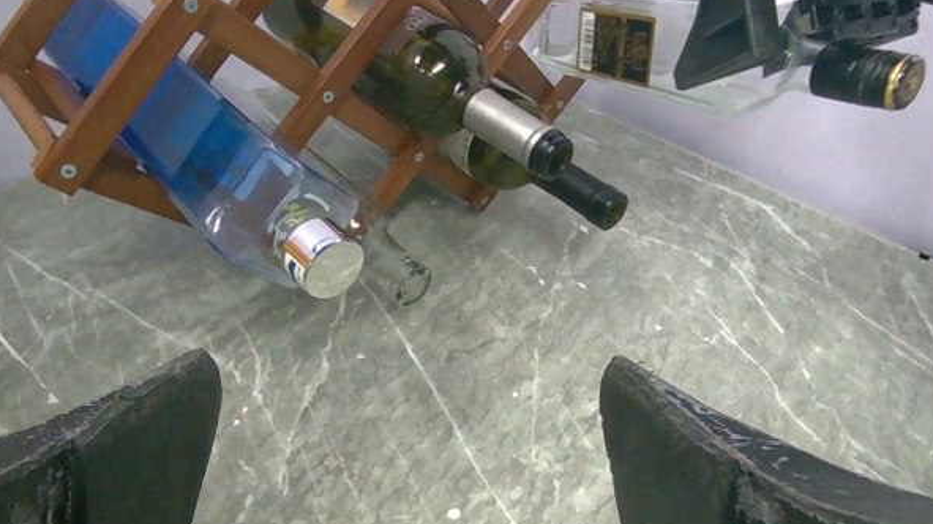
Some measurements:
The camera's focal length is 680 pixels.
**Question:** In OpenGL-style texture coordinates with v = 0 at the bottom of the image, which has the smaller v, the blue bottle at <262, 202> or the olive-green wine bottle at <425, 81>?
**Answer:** the blue bottle

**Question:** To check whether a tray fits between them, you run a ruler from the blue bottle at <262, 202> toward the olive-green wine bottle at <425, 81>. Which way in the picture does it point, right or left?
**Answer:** right

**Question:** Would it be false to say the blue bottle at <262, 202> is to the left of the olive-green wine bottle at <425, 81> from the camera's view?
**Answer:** no

